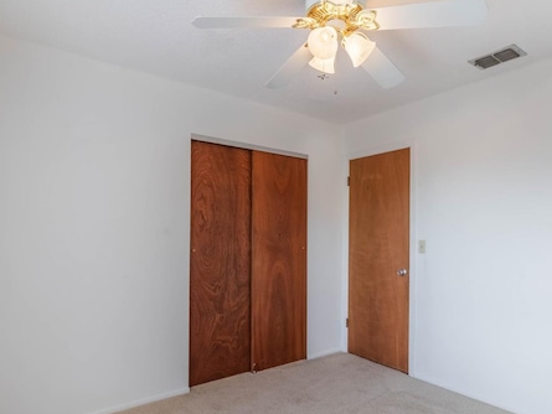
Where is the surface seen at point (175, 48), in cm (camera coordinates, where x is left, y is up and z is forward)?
(61, 97, 243)

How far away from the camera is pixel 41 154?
2464 mm

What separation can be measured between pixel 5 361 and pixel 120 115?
1.67 m

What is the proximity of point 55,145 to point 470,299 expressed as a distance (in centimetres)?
305

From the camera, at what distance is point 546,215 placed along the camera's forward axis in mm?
2289

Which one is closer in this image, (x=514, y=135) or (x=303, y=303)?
(x=514, y=135)

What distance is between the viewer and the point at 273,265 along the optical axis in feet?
11.3

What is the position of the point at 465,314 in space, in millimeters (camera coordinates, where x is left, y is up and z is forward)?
(-1455, -822, 2711)

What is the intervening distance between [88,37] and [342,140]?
95.1 inches

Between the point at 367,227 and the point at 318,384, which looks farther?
the point at 367,227

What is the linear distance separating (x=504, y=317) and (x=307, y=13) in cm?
233

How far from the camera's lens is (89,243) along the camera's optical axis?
8.43ft

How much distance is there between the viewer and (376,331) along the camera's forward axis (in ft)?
11.2

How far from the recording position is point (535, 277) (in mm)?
2323

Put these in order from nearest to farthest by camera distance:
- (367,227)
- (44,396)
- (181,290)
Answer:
(44,396), (181,290), (367,227)

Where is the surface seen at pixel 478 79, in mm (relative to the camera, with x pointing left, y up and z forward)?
(-1497, 934, 2700)

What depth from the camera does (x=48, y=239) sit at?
2.45 m

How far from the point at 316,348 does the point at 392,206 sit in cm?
159

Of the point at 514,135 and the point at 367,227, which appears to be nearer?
the point at 514,135

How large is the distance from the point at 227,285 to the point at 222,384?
788mm

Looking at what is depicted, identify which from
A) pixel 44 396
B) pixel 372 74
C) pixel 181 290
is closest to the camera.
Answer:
pixel 372 74

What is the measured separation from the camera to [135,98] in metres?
2.79

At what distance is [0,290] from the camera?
231 centimetres
